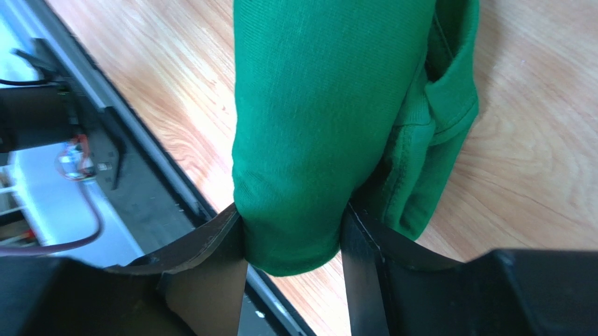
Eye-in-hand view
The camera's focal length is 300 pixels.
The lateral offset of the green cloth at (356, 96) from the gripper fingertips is 1.9 centimeters to the right.
